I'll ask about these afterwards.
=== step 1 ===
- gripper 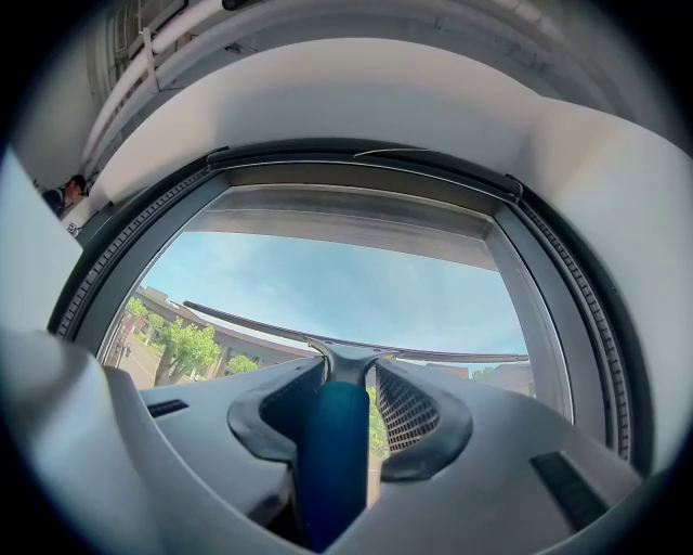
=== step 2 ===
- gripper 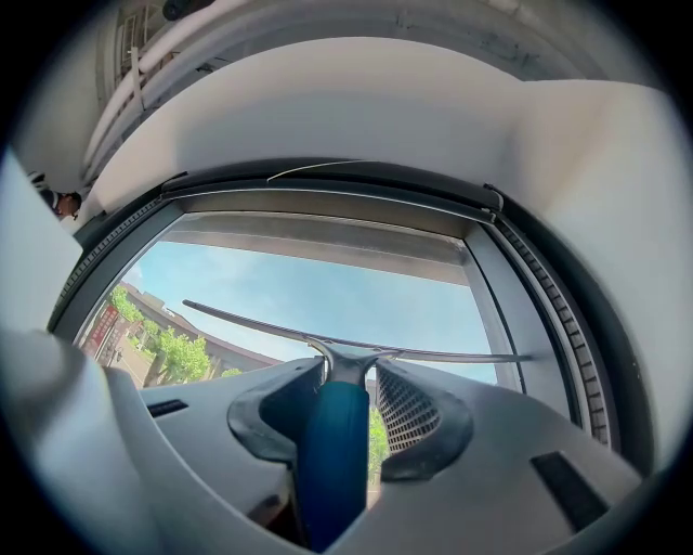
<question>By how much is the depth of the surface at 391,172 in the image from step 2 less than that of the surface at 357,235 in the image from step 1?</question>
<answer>4.1 in</answer>
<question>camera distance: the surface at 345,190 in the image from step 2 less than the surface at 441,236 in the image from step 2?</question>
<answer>Yes</answer>
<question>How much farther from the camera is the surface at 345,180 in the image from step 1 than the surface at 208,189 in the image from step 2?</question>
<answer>4.6 in</answer>
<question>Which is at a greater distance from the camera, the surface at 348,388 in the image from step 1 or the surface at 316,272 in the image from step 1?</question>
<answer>The surface at 316,272 in the image from step 1</answer>
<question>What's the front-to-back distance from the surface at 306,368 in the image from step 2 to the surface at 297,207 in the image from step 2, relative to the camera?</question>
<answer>About 8.8 in</answer>
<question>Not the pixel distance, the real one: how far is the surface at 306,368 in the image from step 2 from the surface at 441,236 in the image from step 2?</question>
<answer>About 13.4 in</answer>
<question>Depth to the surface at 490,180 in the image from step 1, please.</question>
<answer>About 10.4 in</answer>
